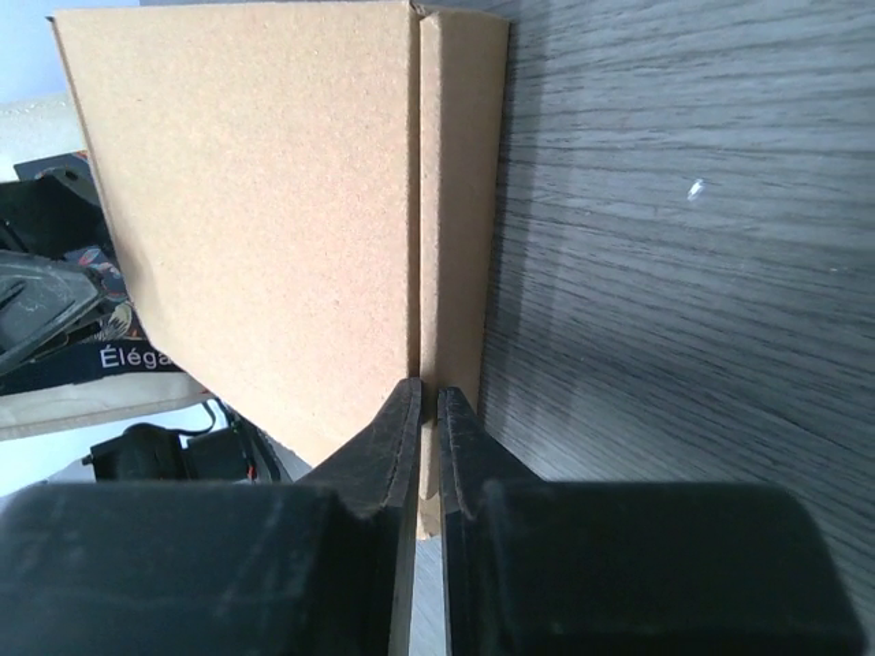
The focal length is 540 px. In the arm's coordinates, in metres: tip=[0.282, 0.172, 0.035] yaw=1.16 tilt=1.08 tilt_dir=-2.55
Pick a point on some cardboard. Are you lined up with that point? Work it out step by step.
Cardboard: pixel (302, 146)
Spot straight below the gripper: (501, 371)
Gap right in the image: about -0.034 m
Gap up in the image: about 0.064 m
Image right, in the arm's axes = (cos(yaw), sin(yaw)) = (cos(1.16), sin(1.16)) = (0.399, 0.917)
Image up, in the arm's axes = (-sin(yaw), cos(yaw)) = (-0.917, 0.399)
Move = gap right * image right + gap up * image up = -0.034 * (0.399, 0.917) + 0.064 * (-0.917, 0.399) = (-0.072, -0.006) m
New position = tip + move = (0.282, 0.172) + (-0.072, -0.006) = (0.210, 0.166) m
Distance to move = sqrt((-0.072)^2 + (-0.006)^2) = 0.072 m
Lined up (within 0.02 m)? 0.072 >= 0.02, so no
